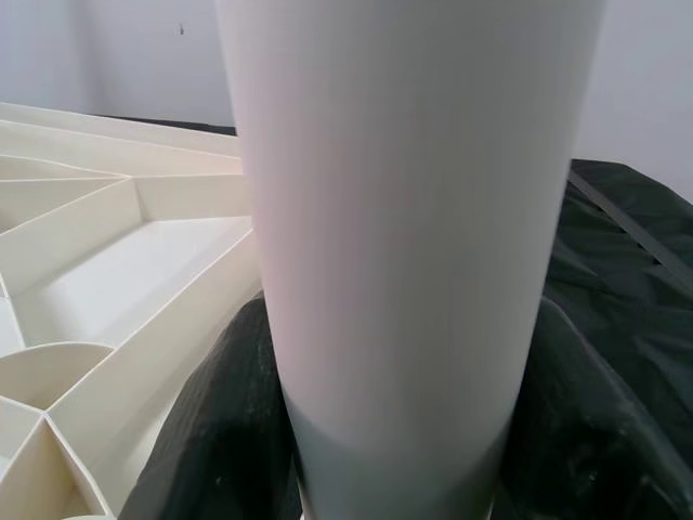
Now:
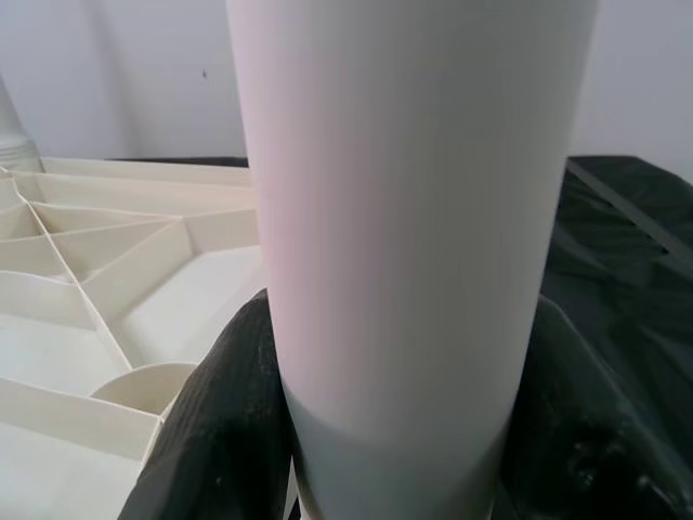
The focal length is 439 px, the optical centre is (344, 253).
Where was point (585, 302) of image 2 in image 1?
[574, 310]
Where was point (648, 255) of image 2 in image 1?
[639, 264]
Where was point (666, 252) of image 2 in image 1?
[657, 263]
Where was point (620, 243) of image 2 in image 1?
[611, 249]
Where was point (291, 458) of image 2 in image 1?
on the gripper
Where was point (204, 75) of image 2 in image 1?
[180, 31]
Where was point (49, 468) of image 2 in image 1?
out of view
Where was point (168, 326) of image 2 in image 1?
[96, 299]
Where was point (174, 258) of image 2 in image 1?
[119, 222]
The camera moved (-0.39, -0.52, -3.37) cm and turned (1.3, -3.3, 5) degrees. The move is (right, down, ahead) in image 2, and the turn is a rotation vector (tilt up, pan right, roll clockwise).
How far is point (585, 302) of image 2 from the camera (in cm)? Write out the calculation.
Match in image 1: (574, 310)
Lens distortion: small
With the camera's turn undone = (574, 310) rotated by (-1.3, 3.3, -5) degrees = (613, 300)
Parallax in x = 613 - 585 = 28 px
Pixels from centre = 613 - 344 = 269 px
Depth = (focal length * move right - pixels from centre * move ahead) / parallax = (439 * (-0.39) - 269 * (-3.37)) / 28 = (-171.21 - (-906.53)) / 28 = 735.32 / 28 = 26.3 cm
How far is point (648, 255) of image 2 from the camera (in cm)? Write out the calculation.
Match in image 1: (639, 264)
Lens distortion: small
With the camera's turn undone = (639, 264) rotated by (-1.3, 3.3, -5) degrees = (678, 247)
Parallax in x = 678 - 648 = 30 px
Pixels from centre = 678 - 344 = 334 px
Depth = (focal length * move right - pixels from centre * move ahead) / parallax = (439 * (-0.39) - 334 * (-3.37)) / 30 = (-171.21 - (-1125.58)) / 30 = 954.37 / 30 = 31.8 cm
